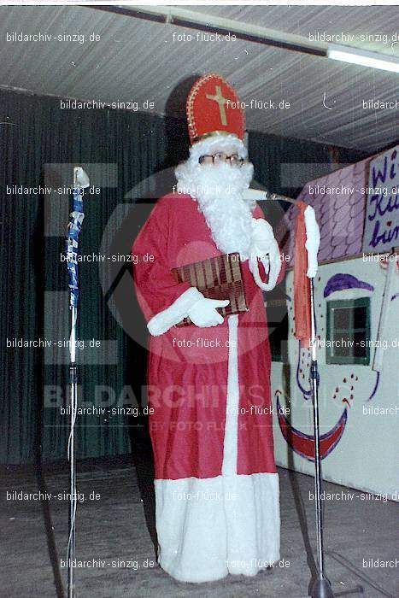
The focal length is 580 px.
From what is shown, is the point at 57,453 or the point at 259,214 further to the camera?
the point at 57,453

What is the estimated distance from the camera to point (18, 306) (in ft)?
16.4

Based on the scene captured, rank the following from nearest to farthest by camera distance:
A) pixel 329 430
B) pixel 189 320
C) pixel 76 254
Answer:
pixel 76 254, pixel 189 320, pixel 329 430

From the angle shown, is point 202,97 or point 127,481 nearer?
point 202,97

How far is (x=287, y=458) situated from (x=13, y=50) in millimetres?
3761

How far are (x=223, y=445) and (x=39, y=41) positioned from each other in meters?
3.56

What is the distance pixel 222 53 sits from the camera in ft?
15.5

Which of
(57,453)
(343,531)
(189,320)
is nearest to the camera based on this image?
(189,320)

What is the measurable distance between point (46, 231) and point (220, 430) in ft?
10.9

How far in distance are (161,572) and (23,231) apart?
3.45m

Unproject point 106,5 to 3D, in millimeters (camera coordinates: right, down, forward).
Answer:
(-635, -2002, 3949)

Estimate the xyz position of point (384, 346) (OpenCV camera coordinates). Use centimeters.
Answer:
(110, 28, 342)

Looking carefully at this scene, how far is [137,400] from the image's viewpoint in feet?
17.9

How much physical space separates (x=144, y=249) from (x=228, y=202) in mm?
403

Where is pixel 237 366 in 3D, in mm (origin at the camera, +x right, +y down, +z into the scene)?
(154, 274, 2367)

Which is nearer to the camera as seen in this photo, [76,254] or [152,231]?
[76,254]

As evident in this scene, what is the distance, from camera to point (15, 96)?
16.7 feet

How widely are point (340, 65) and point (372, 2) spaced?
8.16ft

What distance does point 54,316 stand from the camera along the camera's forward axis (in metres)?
5.08

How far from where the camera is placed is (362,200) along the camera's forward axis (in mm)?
4082

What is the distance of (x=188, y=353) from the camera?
2.34 m

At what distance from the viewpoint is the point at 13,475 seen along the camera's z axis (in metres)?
4.52

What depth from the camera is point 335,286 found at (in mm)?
3887
